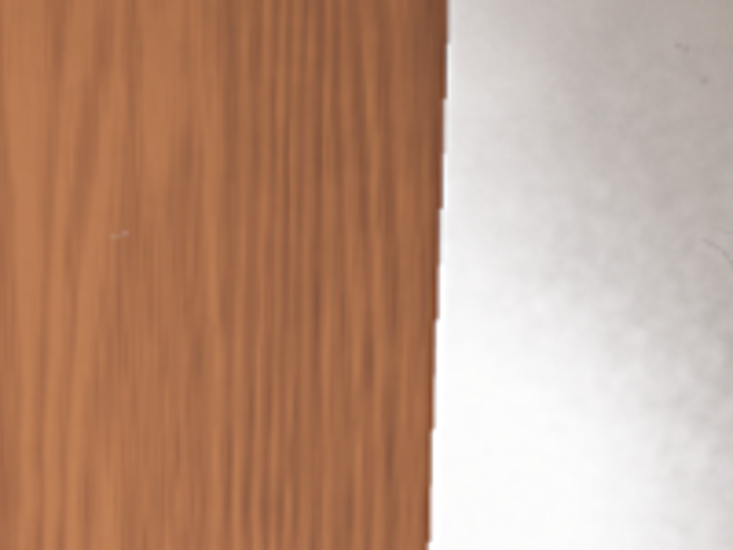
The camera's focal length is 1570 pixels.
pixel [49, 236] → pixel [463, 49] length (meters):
0.107
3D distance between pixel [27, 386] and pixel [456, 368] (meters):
0.105
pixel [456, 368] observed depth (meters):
0.376
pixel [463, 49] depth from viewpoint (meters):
0.371
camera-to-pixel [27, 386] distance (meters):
0.381
